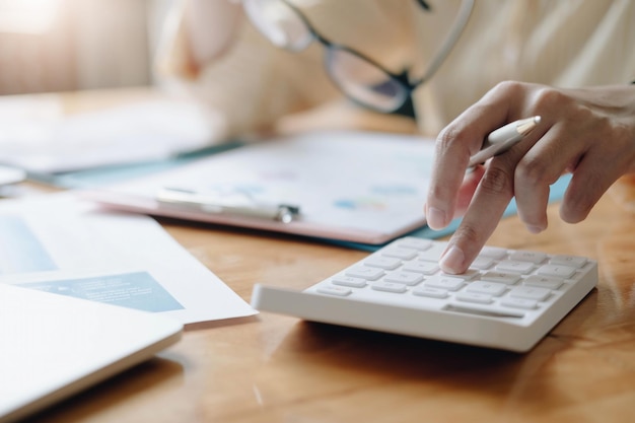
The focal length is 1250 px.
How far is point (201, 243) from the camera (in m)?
0.739
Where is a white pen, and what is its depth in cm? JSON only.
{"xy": [503, 139], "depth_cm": 64.1}
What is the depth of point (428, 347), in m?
0.572
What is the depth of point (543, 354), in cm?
56.6
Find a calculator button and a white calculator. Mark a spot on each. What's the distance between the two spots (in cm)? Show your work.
Calculator button: at (531, 293), depth ≈ 58.8 cm
White calculator: at (443, 298), depth ≈ 58.4 cm
Offset across the image ≈ 4.1 cm
Depth offset = 58.8 - 58.4 = 0.4 cm
Total distance = √(offset across the image² + depth offset²) = √(4.1² + 0.4²) = 4.1 cm
